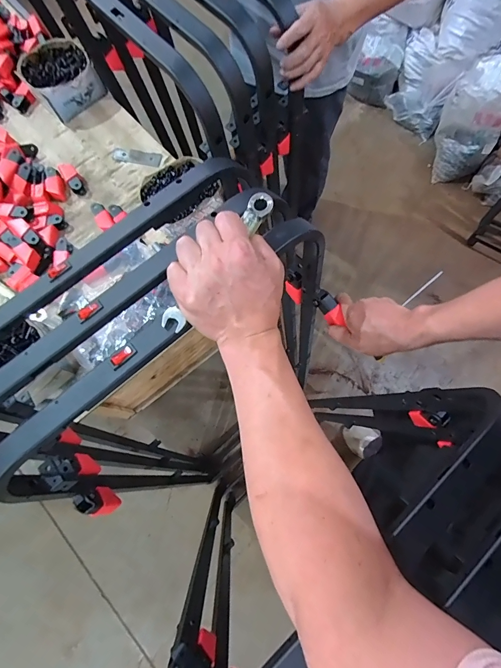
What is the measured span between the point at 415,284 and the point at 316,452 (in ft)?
4.657

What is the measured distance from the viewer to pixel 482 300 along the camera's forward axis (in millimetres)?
391

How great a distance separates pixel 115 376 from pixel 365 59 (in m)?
2.177

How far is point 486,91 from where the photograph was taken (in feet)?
4.747

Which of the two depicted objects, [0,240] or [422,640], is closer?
[422,640]

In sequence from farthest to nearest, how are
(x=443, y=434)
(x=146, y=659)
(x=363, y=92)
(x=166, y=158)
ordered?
1. (x=363, y=92)
2. (x=146, y=659)
3. (x=166, y=158)
4. (x=443, y=434)

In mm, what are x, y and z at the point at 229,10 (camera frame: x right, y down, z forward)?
(-32, -482, 503)

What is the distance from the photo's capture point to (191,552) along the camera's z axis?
4.110 ft

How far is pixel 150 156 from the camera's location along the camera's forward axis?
32.46 inches

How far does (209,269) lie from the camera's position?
31.9cm

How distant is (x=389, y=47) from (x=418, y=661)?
239.2cm

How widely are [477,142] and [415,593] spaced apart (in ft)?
6.254

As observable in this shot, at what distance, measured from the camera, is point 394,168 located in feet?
5.607

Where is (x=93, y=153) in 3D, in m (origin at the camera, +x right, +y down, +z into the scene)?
(-0.389, -0.449, 0.836)

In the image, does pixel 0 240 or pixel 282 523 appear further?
pixel 0 240

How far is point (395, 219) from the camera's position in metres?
1.623

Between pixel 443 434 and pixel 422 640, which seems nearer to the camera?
pixel 422 640

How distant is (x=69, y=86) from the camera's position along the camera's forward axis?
80.1cm

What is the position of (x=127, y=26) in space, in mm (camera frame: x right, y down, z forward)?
(-184, -458, 502)

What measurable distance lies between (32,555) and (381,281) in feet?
6.037

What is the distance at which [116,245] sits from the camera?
1.335 feet

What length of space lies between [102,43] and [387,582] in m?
1.090

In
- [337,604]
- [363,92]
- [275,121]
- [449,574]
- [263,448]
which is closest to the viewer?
[337,604]
